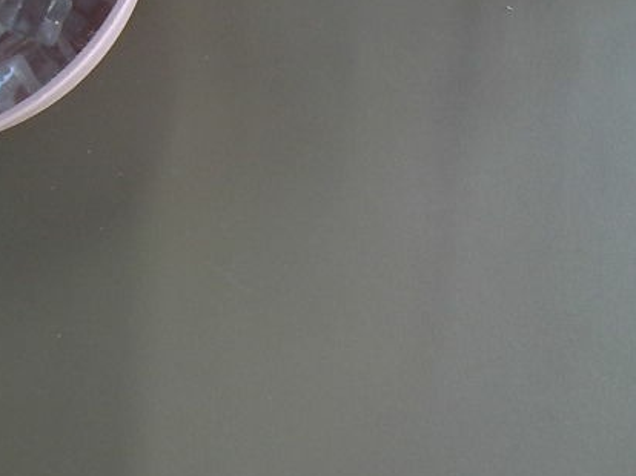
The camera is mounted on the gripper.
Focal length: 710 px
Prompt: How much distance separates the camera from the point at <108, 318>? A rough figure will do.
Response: About 34 centimetres

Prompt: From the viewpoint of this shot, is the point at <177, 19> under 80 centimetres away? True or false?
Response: True

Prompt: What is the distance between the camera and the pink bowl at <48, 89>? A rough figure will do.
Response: About 24 centimetres

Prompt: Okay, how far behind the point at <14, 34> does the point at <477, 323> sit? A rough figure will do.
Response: About 8 centimetres

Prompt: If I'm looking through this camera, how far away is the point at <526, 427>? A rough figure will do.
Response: About 36 centimetres

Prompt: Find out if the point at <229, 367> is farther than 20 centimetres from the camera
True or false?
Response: True

